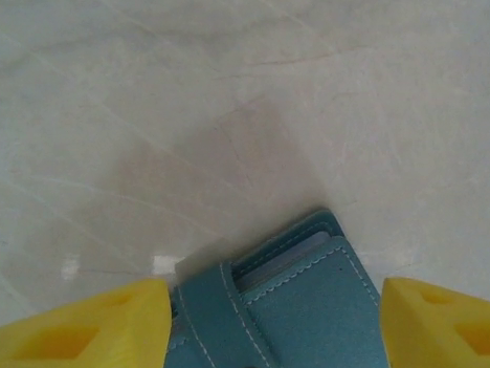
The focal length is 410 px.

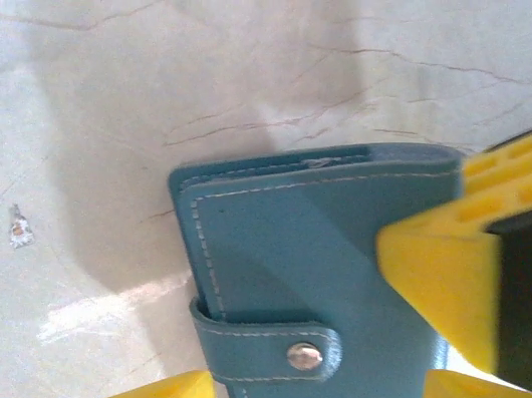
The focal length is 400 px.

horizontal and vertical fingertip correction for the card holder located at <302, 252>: Left 0 inches / up 1 inch
